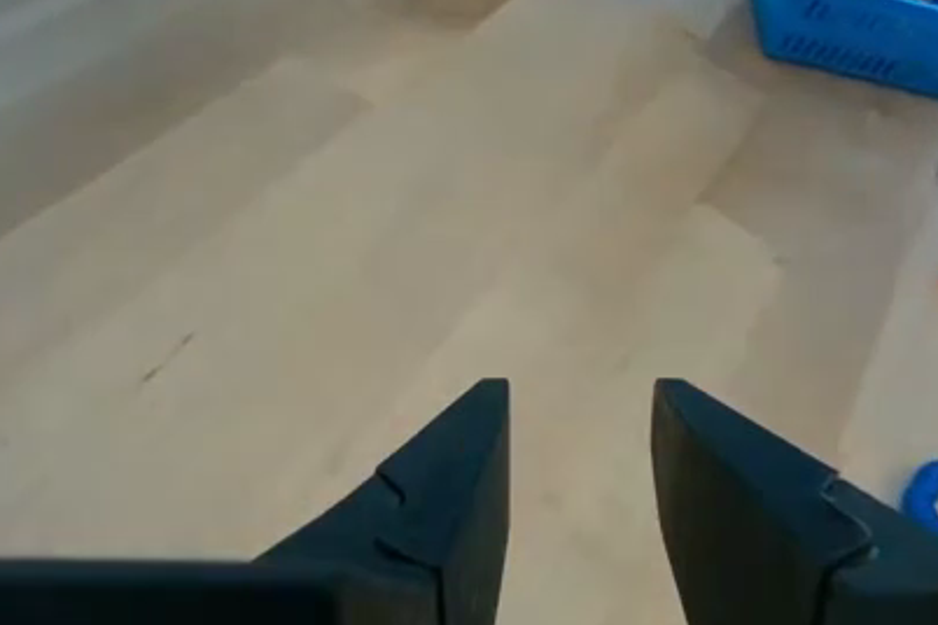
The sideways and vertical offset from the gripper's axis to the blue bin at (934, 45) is 8.5 in right and 1.5 in up.
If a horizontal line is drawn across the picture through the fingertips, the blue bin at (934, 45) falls above it.
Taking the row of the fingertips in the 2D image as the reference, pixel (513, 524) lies below it.
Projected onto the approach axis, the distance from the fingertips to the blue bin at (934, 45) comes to 12.7 in.
